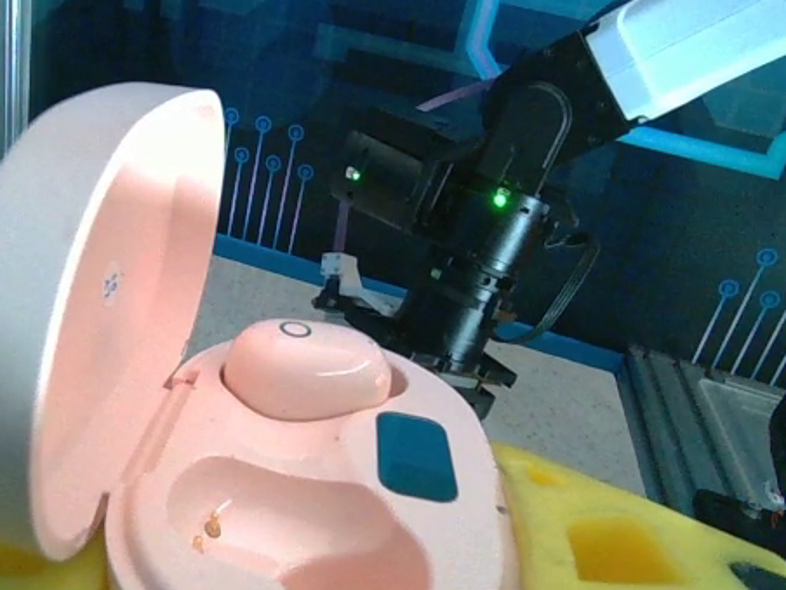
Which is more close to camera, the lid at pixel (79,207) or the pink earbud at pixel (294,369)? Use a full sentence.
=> Comparing the lid at pixel (79,207) with the pink earbud at pixel (294,369), the nearer to the camera is the lid.
